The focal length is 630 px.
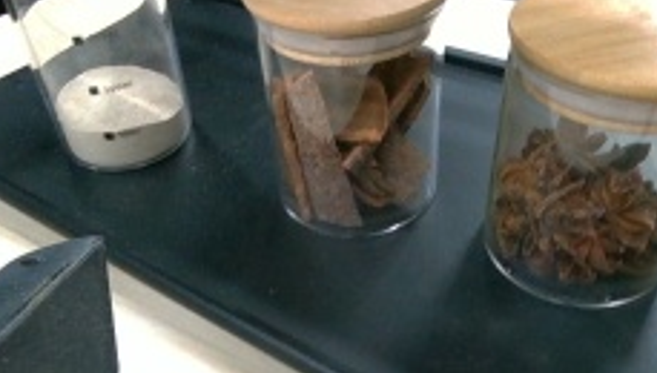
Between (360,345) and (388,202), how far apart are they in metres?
0.057

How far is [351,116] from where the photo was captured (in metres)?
0.204

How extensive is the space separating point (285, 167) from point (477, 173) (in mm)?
82

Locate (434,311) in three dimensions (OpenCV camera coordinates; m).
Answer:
(0.035, 0.042, 0.206)

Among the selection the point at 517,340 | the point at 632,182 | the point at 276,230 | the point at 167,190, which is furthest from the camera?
the point at 167,190

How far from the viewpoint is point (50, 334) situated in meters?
0.066

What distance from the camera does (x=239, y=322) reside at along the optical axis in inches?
7.93

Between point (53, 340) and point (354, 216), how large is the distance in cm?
16.8

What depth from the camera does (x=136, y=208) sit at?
0.255 meters

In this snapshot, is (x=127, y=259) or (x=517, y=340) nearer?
(x=517, y=340)

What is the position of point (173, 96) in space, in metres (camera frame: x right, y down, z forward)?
(-0.066, -0.038, 0.271)

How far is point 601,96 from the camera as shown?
0.156 meters

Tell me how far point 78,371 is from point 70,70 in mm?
193

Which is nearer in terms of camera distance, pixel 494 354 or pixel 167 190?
pixel 494 354

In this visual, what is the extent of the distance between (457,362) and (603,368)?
44 millimetres

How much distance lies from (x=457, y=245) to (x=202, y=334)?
0.097 metres

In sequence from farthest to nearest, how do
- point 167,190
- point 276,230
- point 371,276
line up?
point 167,190, point 276,230, point 371,276

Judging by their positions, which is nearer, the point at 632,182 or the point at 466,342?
the point at 632,182

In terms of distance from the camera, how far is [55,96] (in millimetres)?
252

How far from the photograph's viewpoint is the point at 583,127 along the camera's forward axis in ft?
0.544

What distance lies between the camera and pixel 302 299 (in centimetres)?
21.3

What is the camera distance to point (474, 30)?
385 millimetres

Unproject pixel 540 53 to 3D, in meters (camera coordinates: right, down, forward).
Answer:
(0.055, -0.034, 0.162)
